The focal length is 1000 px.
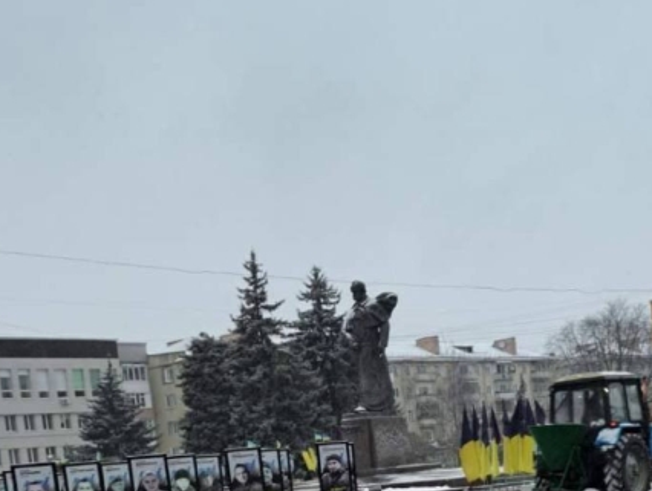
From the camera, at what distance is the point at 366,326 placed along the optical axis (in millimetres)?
30942

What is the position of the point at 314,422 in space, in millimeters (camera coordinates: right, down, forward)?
(-585, 9303, 52373)

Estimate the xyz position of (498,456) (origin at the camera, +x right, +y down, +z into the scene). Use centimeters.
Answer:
(484, 595, 2786)

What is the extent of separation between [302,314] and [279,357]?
465 centimetres

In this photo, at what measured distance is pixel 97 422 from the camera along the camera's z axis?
198 ft

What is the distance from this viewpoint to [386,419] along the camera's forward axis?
30.6 meters

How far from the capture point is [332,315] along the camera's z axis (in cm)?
5636

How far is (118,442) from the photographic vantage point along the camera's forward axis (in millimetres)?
59847

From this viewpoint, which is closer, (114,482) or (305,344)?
(114,482)

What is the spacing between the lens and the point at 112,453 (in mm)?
60419

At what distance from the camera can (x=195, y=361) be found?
56.4 m

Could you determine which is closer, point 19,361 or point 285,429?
point 285,429

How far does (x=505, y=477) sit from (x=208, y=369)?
100 ft

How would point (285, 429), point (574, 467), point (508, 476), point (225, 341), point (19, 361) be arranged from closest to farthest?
point (574, 467) < point (508, 476) < point (285, 429) < point (225, 341) < point (19, 361)

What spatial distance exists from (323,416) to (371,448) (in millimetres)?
23052

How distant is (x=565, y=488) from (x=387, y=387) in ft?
44.9

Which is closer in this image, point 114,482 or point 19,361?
point 114,482

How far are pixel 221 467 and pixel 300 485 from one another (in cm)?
1044

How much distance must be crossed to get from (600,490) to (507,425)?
12.0 meters

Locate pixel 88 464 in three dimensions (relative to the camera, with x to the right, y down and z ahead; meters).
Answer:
(-4.76, 4.40, 20.30)

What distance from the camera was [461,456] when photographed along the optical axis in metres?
27.4

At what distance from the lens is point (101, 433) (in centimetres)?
6007

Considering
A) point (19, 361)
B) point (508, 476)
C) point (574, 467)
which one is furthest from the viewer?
point (19, 361)
